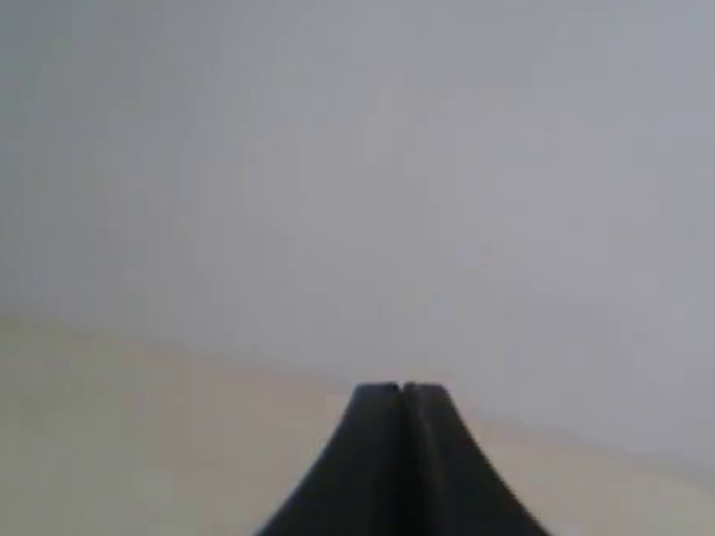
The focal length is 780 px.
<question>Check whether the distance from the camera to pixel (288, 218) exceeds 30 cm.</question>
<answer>Yes</answer>
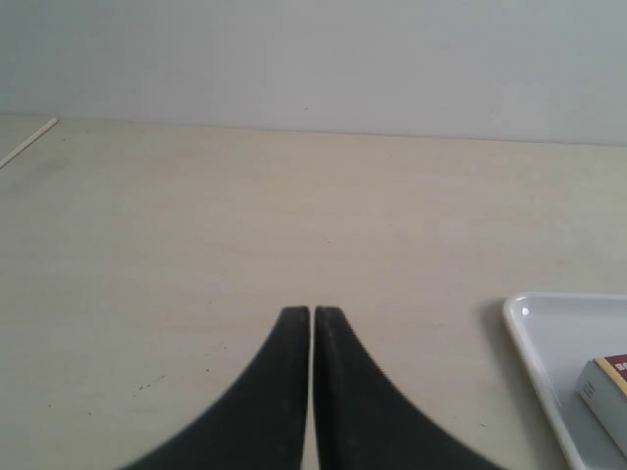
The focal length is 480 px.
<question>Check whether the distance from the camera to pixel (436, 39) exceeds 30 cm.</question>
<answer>Yes</answer>
